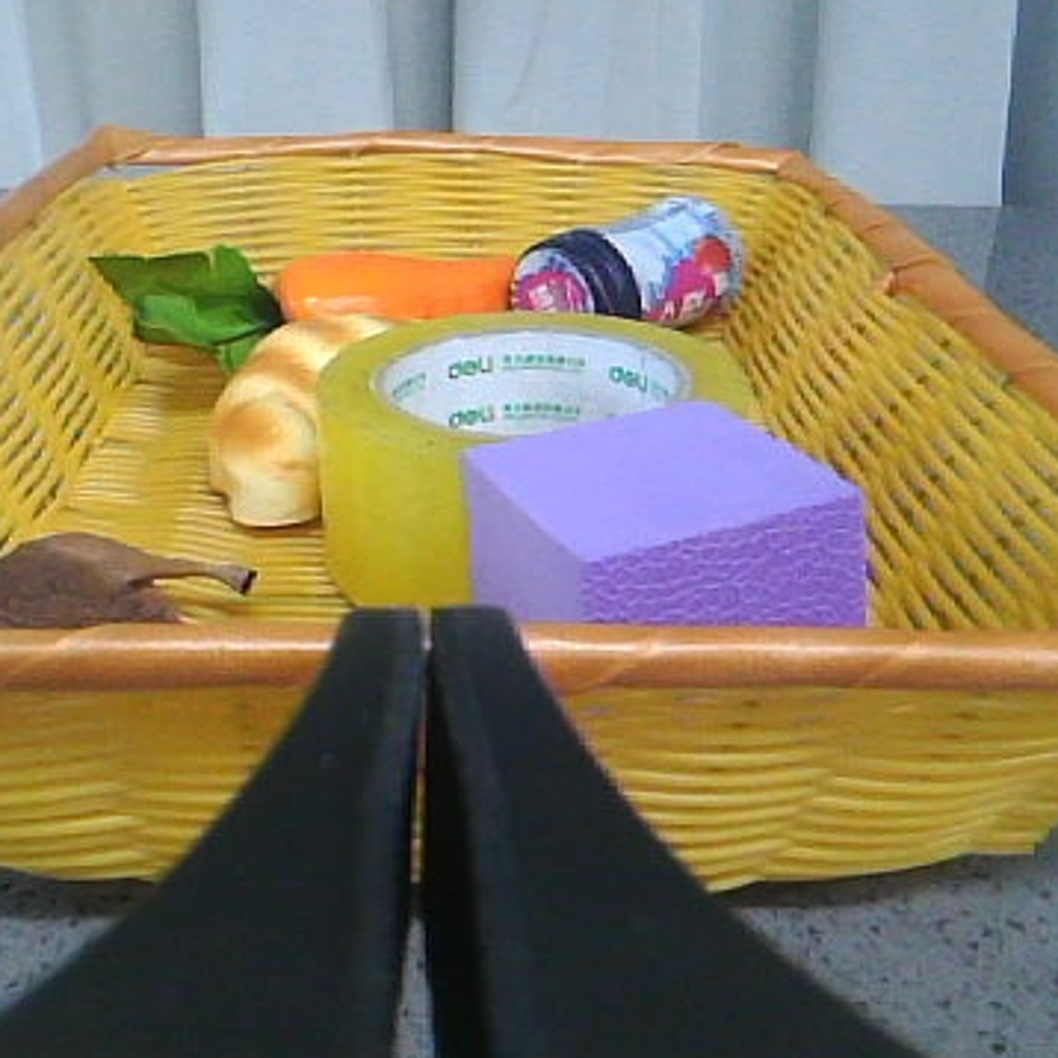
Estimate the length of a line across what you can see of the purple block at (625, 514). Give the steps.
True span ≈ 7.7 cm
Edges: (471, 514), (864, 514)
Span in pixels = 864 - 471 = 393 px
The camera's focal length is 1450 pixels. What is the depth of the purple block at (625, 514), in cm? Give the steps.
Depth = focal length · true span / span in pixels = 1450 · 7.7 / 393 = 28.4 cm
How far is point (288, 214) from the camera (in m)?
0.575
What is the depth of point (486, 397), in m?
0.412
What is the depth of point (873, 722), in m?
0.229
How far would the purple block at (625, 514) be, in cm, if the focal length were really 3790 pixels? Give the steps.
Depth = focal length · true span / span in pixels = 3790 · 7.7 / 393 = 74.3 cm
